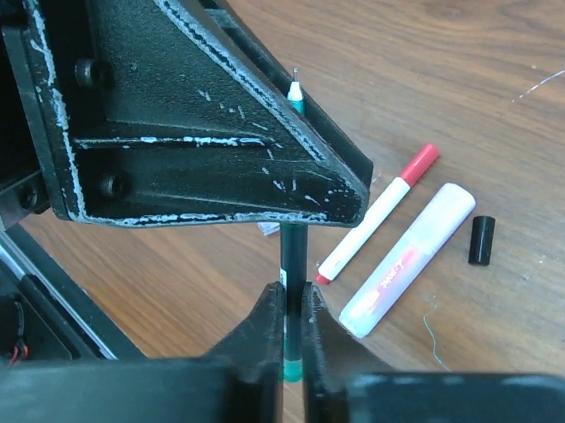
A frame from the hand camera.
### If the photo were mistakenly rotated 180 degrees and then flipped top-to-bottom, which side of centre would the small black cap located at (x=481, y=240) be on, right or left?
left

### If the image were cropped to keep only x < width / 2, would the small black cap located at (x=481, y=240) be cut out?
yes

